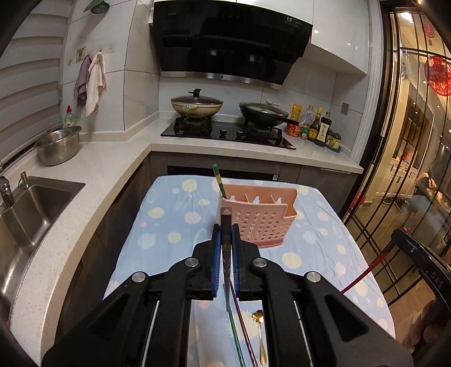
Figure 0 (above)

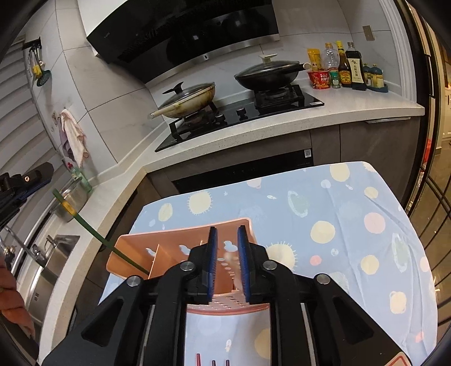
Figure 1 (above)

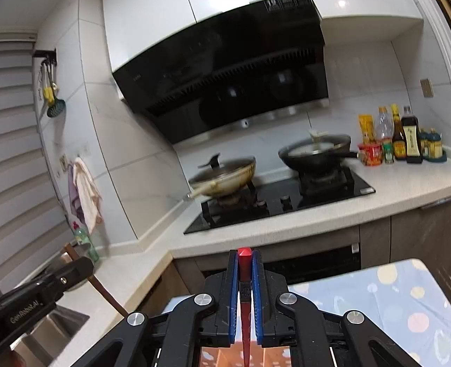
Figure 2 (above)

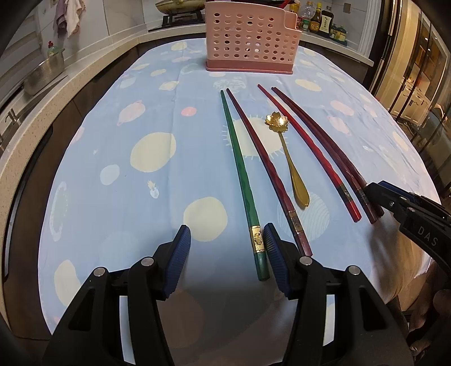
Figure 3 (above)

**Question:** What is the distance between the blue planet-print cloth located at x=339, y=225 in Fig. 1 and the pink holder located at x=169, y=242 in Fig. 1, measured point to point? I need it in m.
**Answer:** 0.273

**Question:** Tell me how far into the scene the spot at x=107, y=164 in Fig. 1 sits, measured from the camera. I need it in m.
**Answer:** 0.714

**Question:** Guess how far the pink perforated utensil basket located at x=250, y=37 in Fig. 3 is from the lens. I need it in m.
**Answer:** 0.226

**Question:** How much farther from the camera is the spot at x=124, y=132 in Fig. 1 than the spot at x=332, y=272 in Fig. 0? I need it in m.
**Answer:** 0.416

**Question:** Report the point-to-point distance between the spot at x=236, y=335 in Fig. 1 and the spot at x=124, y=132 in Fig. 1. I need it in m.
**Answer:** 0.943

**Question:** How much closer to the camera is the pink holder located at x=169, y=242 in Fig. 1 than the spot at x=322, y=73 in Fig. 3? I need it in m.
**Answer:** 0.134

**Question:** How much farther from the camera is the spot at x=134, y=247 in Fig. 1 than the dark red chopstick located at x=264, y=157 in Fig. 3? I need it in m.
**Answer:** 0.053

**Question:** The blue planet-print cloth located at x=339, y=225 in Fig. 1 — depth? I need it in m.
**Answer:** 0.258

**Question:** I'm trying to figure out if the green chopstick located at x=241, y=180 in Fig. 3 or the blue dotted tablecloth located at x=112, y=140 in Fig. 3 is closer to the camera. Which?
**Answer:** green chopstick

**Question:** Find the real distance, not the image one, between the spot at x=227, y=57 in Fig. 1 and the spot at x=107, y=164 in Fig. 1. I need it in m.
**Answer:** 0.903

